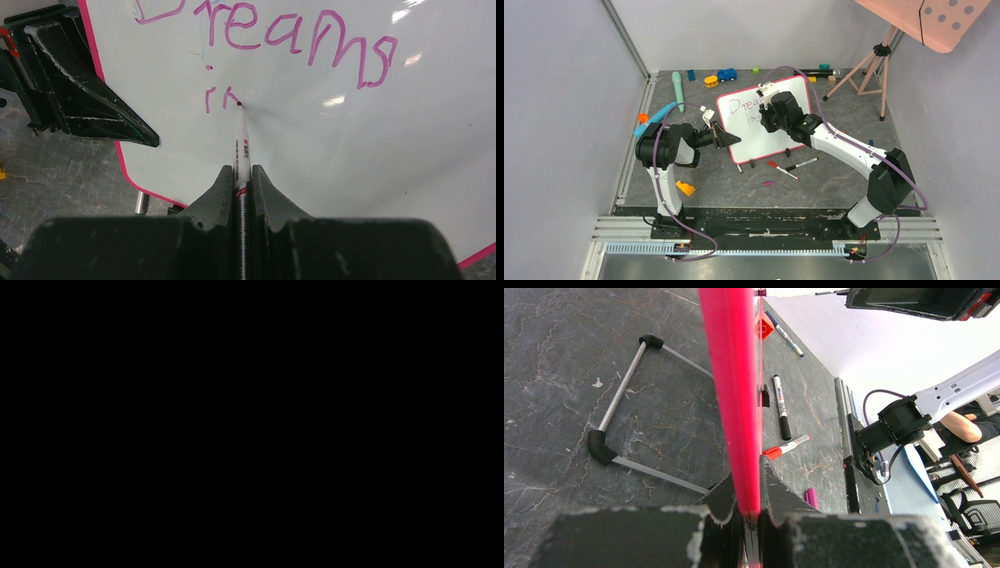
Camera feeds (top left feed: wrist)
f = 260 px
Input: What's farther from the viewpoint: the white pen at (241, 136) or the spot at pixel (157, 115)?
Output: the spot at pixel (157, 115)
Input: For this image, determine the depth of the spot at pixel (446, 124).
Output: approx. 15.6 cm
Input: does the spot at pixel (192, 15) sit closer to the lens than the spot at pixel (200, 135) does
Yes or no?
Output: yes
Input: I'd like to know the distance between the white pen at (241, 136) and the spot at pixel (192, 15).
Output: approx. 8.3 cm
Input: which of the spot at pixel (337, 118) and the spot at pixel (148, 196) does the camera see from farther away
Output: the spot at pixel (148, 196)
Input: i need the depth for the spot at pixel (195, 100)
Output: approx. 19.9 cm
